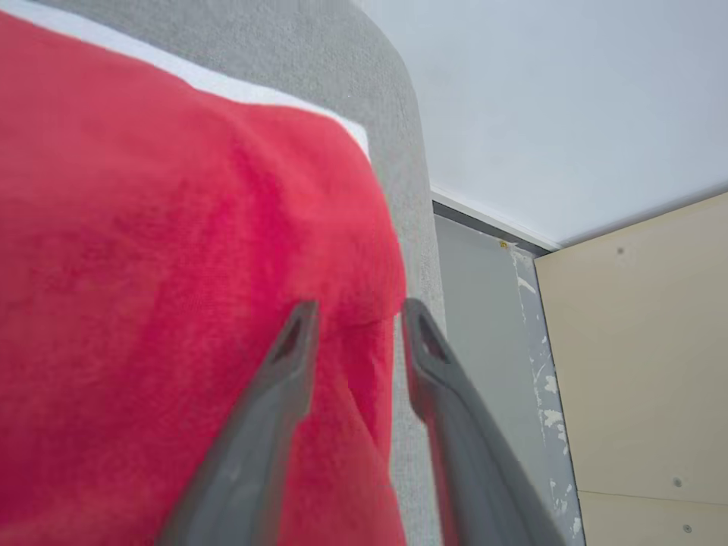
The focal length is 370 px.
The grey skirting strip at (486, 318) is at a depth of 762 millimeters.
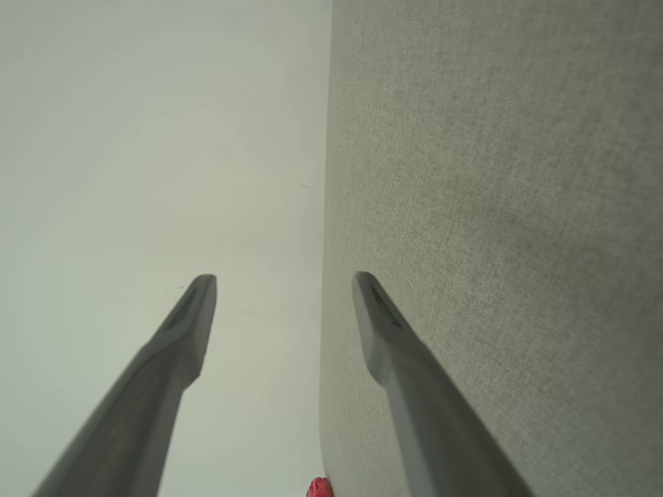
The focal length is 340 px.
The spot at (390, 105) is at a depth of 222 millimeters.
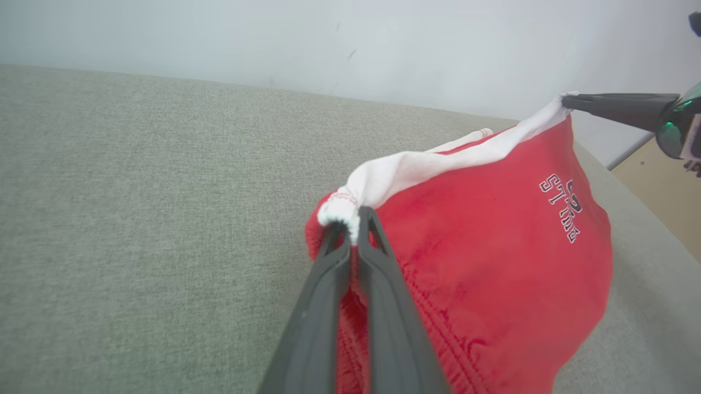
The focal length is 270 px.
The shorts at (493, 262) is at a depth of 173 millimeters.
